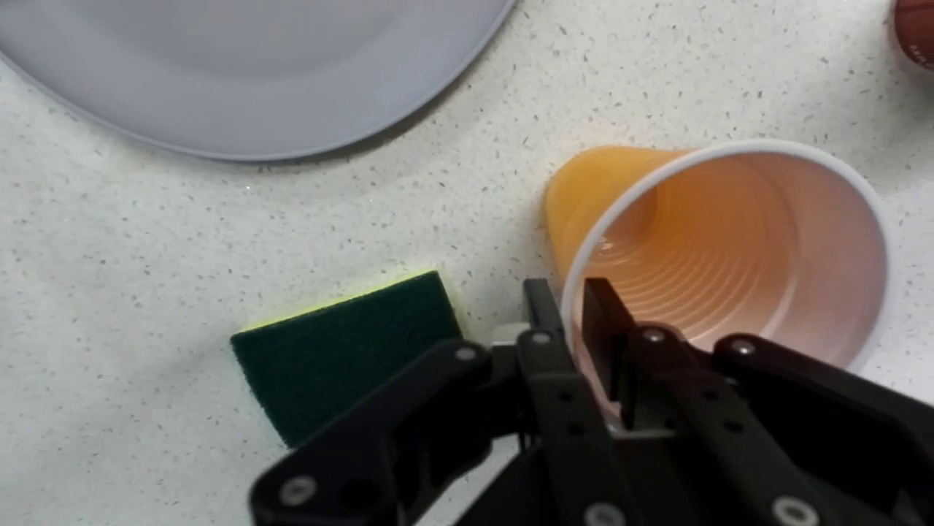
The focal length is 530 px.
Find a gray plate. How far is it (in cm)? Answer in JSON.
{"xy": [241, 88], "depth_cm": 23.3}
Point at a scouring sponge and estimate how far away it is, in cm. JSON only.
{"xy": [343, 364], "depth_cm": 26.6}
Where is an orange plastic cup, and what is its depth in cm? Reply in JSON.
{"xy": [723, 242], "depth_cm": 20.8}
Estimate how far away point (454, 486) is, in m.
0.295
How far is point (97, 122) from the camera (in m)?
0.231
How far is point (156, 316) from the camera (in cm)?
27.1
